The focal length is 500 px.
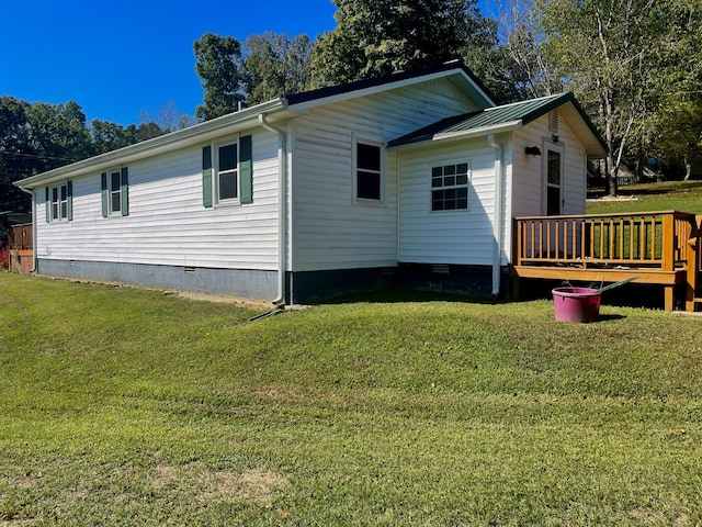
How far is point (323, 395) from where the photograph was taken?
490cm

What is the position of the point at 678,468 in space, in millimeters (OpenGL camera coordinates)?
(2052, -1282, -3154)

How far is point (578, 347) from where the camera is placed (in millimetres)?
5262

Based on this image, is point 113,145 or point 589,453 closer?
point 589,453

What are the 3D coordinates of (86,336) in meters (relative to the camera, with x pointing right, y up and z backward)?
(-4.10, -1.13, -7.79)

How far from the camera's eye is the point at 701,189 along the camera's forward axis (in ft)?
74.7

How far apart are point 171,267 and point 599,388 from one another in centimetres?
971

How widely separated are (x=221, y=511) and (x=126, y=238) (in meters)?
11.9

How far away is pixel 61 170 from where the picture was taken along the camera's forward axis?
50.9 ft

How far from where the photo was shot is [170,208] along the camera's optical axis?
11578 millimetres

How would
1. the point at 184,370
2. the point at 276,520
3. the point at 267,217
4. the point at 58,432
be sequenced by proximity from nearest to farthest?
the point at 276,520 → the point at 58,432 → the point at 184,370 → the point at 267,217

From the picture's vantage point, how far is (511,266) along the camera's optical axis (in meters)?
8.57

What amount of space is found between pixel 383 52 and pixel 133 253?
13402 mm

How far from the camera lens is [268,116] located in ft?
27.3

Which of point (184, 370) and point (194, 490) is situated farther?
point (184, 370)

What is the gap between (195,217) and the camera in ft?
35.4

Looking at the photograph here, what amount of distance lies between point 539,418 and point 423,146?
664 centimetres

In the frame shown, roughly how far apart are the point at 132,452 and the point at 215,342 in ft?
9.91

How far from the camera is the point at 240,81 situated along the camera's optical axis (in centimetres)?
4397

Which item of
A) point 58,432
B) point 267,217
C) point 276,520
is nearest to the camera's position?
point 276,520

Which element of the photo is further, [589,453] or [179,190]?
[179,190]

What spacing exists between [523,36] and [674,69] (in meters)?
8.08

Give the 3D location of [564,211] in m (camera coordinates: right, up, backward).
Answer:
(4.46, 1.09, -10.52)
